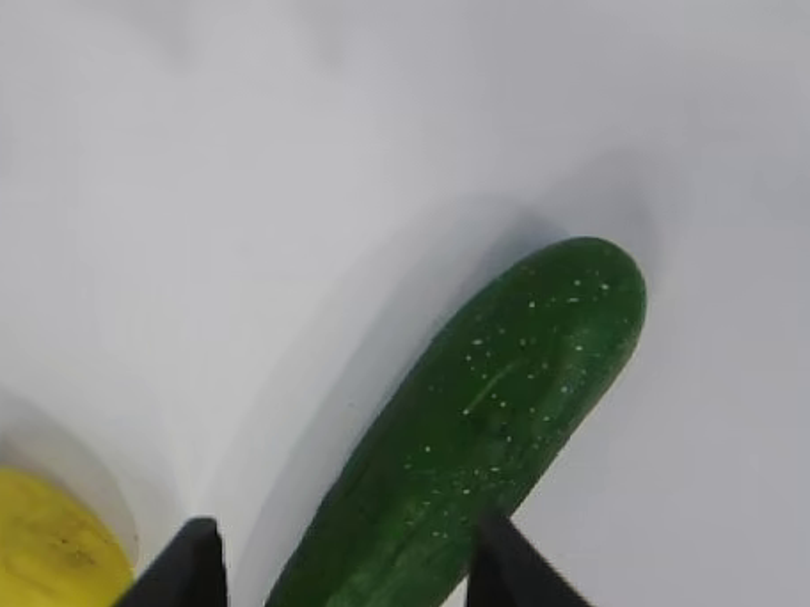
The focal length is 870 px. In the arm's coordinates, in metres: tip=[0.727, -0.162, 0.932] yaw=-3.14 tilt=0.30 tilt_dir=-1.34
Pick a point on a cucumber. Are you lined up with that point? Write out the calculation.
Cucumber: pixel (441, 506)
Where the gripper would land: (361, 427)
Gap right in the picture ~ 0.021 m
Gap up in the picture ~ -0.016 m
Picture right, in the arm's axes = (cos(yaw), sin(yaw)) = (cos(-3.14), sin(-3.14)) = (-1.000, -0.002)
Picture up, in the arm's axes = (-sin(yaw), cos(yaw)) = (0.002, -1.000)
Move = gap right * picture right + gap up * picture up = 0.021 * (-1.000, -0.002) + (-0.016) * (0.002, -1.000) = (-0.021, 0.016) m
Target = tip + move = (0.727, -0.162) + (-0.021, 0.016) = (0.706, -0.146) m
Distance to move = sqrt((-0.021)**2 + 0.016**2) = 0.026 m
Lined up (within 0.02 m)? 0.026 >= 0.02, so no
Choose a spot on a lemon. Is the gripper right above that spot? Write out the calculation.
Lemon: pixel (2, 565)
Where the gripper would land: (361, 427)
Gap right in the picture ~ -0.091 m
Gap up in the picture ~ -0.032 m
Picture right, in the arm's axes = (cos(yaw), sin(yaw)) = (cos(-3.14), sin(-3.14)) = (-1.000, -0.002)
Picture up, in the arm's axes = (-sin(yaw), cos(yaw)) = (0.002, -1.000)
Move = gap right * picture right + gap up * picture up = -0.091 * (-1.000, -0.002) + (-0.032) * (0.002, -1.000) = (0.091, 0.032) m
Target = tip + move = (0.727, -0.162) + (0.091, 0.032) = (0.818, -0.130) m
Distance to move = sqrt(0.091**2 + 0.032**2) = 0.096 m
Lined up (within 0.02 m)? 0.096 >= 0.02, so no
